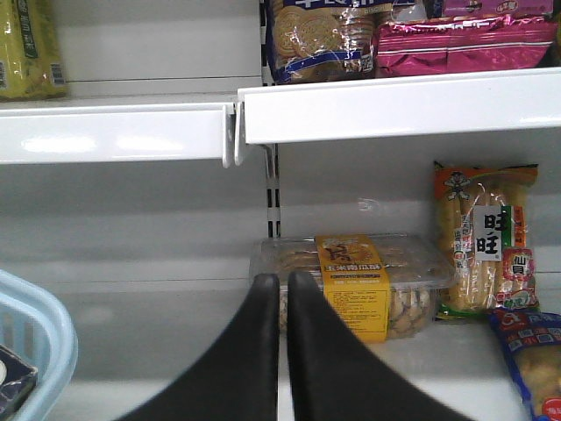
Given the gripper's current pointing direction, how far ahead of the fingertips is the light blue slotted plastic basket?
14.4cm

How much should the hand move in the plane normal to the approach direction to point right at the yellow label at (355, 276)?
right: 9.1cm, down: 19.6cm

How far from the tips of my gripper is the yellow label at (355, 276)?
39.7cm

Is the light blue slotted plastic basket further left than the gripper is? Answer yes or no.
yes

